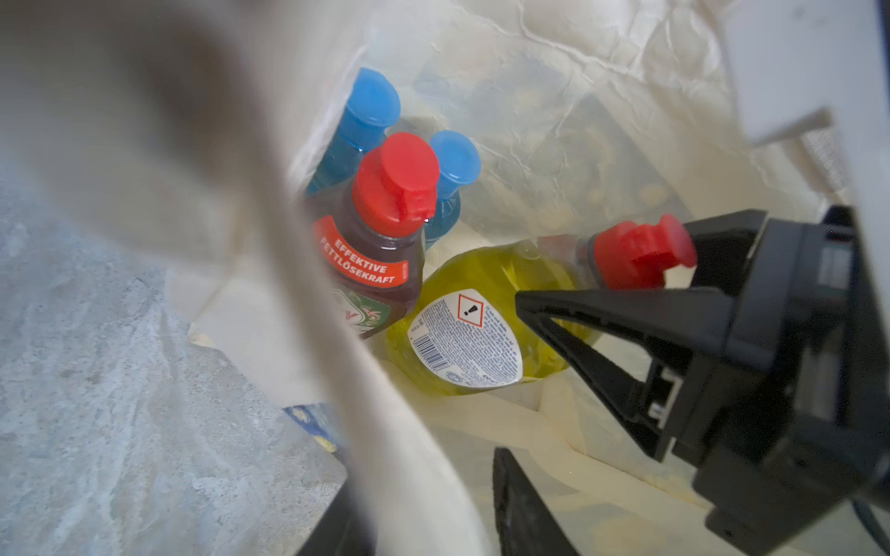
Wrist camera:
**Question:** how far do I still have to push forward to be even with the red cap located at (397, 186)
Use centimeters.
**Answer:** Looks like 4.1cm.

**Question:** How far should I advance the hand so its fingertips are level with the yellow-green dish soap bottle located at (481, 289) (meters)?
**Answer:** The yellow-green dish soap bottle located at (481, 289) is 0.087m ahead.

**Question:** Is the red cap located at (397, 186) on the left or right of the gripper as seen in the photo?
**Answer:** Left, as far as I can tell.

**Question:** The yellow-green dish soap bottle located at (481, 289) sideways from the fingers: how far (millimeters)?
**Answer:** That's 23mm to the right.

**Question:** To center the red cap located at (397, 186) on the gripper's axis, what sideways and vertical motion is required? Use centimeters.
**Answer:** The in-plane displacement from the gripper axis to the red cap located at (397, 186) amounts to 1.3cm to the left and 6.9cm up.

